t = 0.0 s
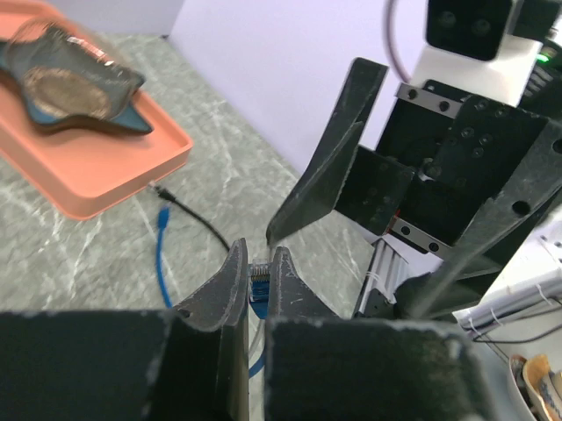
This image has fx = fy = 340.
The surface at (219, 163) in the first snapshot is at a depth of 626 millimetres.
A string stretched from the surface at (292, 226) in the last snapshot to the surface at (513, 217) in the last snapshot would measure 108 millimetres.
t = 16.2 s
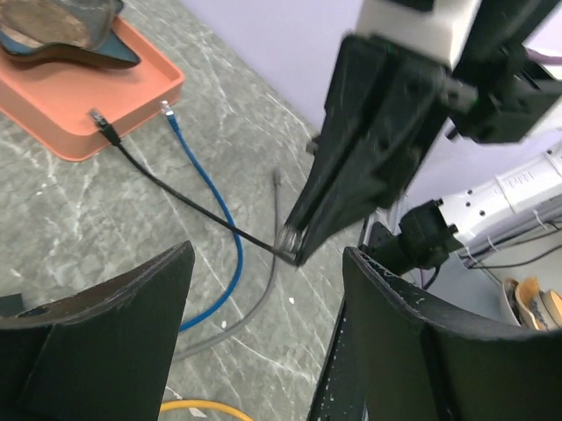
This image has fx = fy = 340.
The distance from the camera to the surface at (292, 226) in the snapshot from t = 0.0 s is 198 millimetres.
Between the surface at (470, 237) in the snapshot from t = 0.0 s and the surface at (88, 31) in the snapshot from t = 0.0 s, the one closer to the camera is the surface at (470, 237) in the snapshot from t = 0.0 s.
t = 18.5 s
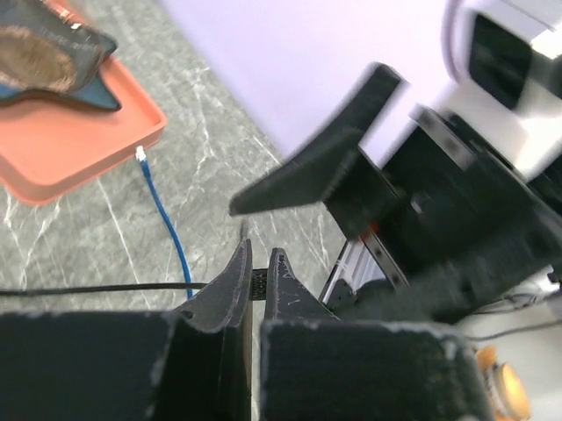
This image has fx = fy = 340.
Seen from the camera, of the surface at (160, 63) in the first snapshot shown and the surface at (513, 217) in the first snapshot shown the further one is the surface at (160, 63) in the first snapshot shown.
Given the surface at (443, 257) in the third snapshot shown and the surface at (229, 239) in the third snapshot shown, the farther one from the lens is the surface at (229, 239) in the third snapshot shown.
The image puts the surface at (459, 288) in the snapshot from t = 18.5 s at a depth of 151 millimetres.
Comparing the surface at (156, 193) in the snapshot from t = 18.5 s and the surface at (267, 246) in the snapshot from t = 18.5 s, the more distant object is the surface at (267, 246) in the snapshot from t = 18.5 s.
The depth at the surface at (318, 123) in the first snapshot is 773 millimetres.
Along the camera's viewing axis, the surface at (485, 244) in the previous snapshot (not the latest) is 800 millimetres out.
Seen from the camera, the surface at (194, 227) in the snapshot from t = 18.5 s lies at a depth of 509 millimetres.
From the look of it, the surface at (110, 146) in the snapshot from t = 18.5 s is 458 millimetres from the camera.
